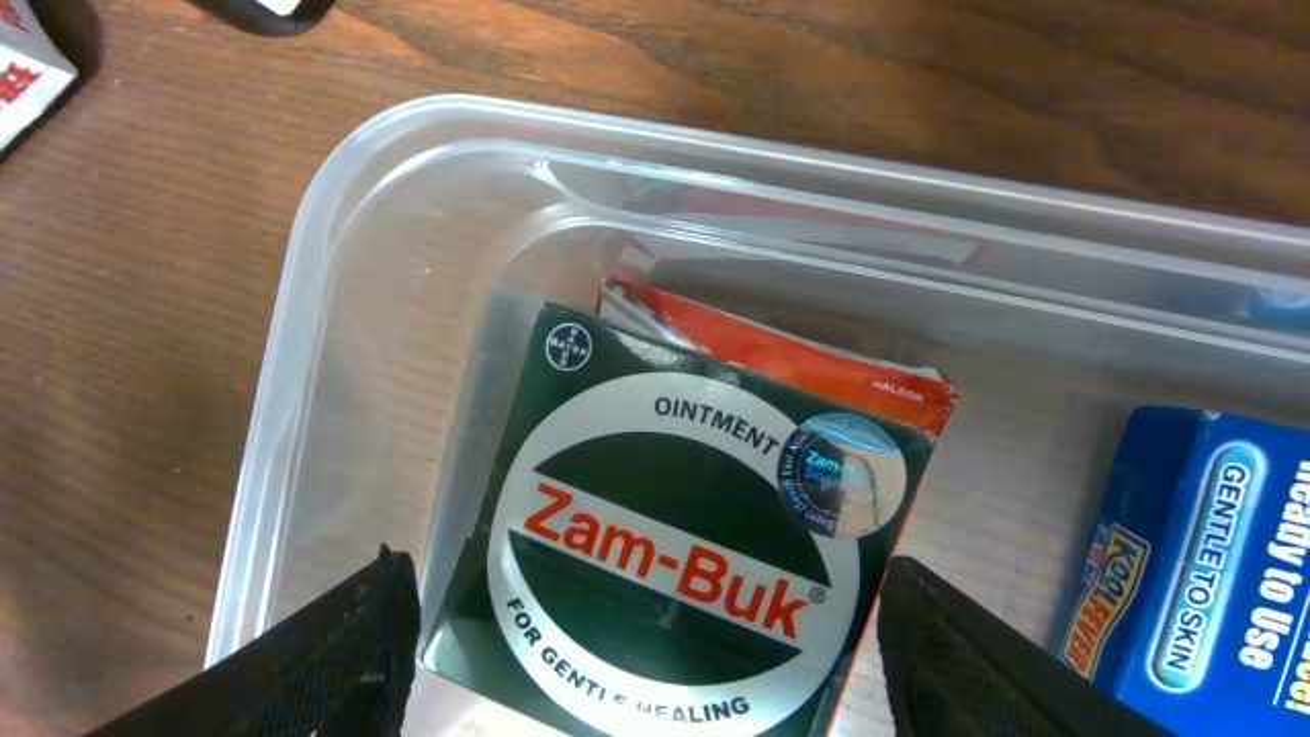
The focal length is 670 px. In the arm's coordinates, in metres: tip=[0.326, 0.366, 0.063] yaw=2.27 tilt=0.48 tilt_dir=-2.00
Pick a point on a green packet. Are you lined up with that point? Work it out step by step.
Green packet: pixel (658, 604)
Going straight down, the gripper lands at: (652, 601)
Gap right in the image: about 0.001 m
Gap up in the image: about 0.000 m
Image right, in the arm's axes = (cos(yaw), sin(yaw)) = (cos(2.27), sin(2.27)) = (-0.644, 0.765)
Image up, in the arm's axes = (-sin(yaw), cos(yaw)) = (-0.765, -0.644)
Move = gap right * image right + gap up * image up = 0.001 * (-0.644, 0.765) + 0.000 * (-0.765, -0.644) = (-0.001, 0.001) m
Target = tip + move = (0.326, 0.366) + (-0.001, 0.001) = (0.325, 0.367) m
Length of the move = sqrt((-0.001)^2 + 0.001^2) = 0.001 m
Lined up (within 0.02 m)? 0.001 < 0.02, so yes
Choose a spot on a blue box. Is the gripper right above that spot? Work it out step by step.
Blue box: pixel (1190, 631)
Going straight down, the gripper lands at: (652, 601)
Gap right in the image: about 0.088 m
Gap up in the image: about -0.010 m
Image right, in the arm's axes = (cos(yaw), sin(yaw)) = (cos(2.27), sin(2.27)) = (-0.644, 0.765)
Image up, in the arm's axes = (-sin(yaw), cos(yaw)) = (-0.765, -0.644)
Move = gap right * image right + gap up * image up = 0.088 * (-0.644, 0.765) + (-0.010) * (-0.765, -0.644) = (-0.049, 0.074) m
Target = tip + move = (0.326, 0.366) + (-0.049, 0.074) = (0.277, 0.440) m
Length of the move = sqrt((-0.049)^2 + 0.074^2) = 0.089 m
Lined up (within 0.02 m)? 0.089 >= 0.02, so no
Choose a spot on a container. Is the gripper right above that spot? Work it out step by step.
Container: pixel (1089, 304)
Going straight down, the gripper lands at: (652, 601)
Gap right in the image: about 0.084 m
Gap up in the image: about 0.050 m
Image right, in the arm's axes = (cos(yaw), sin(yaw)) = (cos(2.27), sin(2.27)) = (-0.644, 0.765)
Image up, in the arm's axes = (-sin(yaw), cos(yaw)) = (-0.765, -0.644)
Move = gap right * image right + gap up * image up = 0.084 * (-0.644, 0.765) + 0.050 * (-0.765, -0.644) = (-0.092, 0.032) m
Target = tip + move = (0.326, 0.366) + (-0.092, 0.032) = (0.234, 0.398) m
Length of the move = sqrt((-0.092)^2 + 0.032^2) = 0.097 m
Lined up (within 0.02 m)? 0.097 >= 0.02, so no
